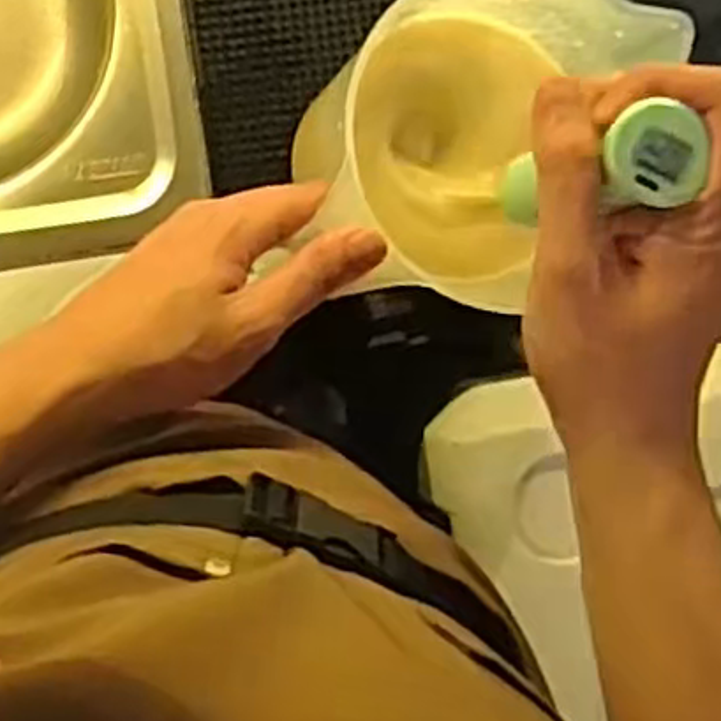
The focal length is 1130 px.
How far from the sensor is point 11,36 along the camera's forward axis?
2.390 feet

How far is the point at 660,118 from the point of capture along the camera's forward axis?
14.89 inches

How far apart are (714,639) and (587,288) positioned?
0.120m

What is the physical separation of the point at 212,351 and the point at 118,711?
0.183 metres

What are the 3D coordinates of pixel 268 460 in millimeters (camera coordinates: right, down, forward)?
(-35, 37, 429)

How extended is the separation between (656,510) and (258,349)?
0.501 ft

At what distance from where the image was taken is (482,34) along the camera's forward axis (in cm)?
54.6

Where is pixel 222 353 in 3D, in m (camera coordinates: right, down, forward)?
(-0.053, -0.003, 0.433)

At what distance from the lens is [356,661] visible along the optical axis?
32.7 cm

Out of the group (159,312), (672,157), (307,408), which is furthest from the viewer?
(307,408)

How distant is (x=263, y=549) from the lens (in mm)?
375

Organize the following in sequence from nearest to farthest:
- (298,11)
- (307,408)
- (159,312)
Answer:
(159,312) → (298,11) → (307,408)

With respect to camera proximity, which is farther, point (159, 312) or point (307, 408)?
point (307, 408)

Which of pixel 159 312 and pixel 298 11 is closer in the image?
pixel 159 312

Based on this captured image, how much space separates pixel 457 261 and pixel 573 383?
0.545 feet

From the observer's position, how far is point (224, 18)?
0.638 metres

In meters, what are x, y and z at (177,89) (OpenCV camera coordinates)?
(-0.106, -0.157, 0.635)

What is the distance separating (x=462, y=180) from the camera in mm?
564

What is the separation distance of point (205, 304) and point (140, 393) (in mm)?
42

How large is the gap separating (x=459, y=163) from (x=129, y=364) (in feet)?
0.733

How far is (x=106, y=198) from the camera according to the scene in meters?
0.638

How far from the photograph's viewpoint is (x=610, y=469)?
15.80 inches

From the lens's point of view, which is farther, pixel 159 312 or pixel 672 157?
pixel 159 312
